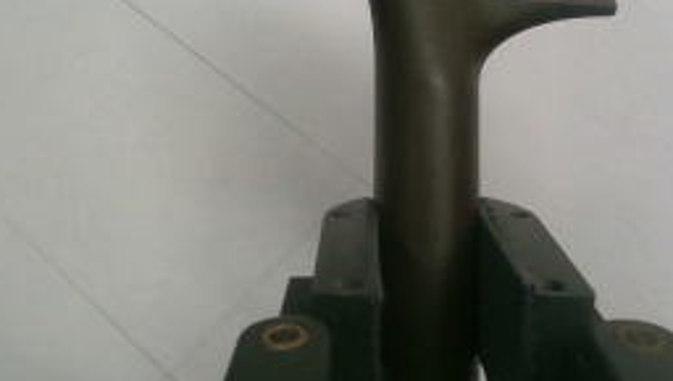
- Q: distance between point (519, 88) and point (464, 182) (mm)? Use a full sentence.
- The segment joining point (519, 88) and point (464, 182) has a length of 148 mm.
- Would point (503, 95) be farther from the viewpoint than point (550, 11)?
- yep
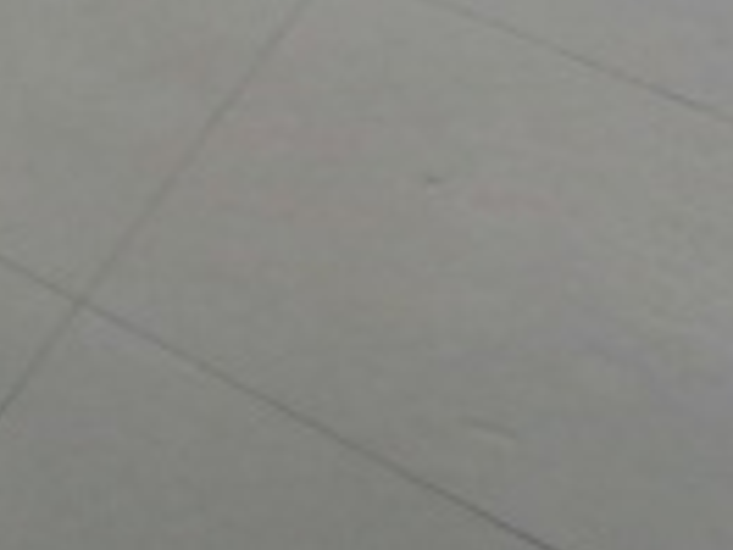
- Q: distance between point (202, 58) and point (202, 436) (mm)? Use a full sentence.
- The segment joining point (202, 58) and point (202, 436) has a length of 79 mm.
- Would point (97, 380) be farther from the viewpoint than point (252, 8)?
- nope
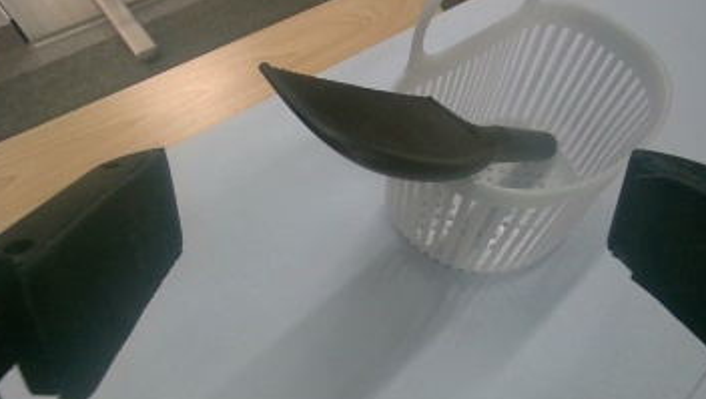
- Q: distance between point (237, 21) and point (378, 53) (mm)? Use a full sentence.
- The segment joining point (237, 21) and point (378, 53) has a length of 1200 mm.
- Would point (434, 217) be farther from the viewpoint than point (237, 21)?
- nope
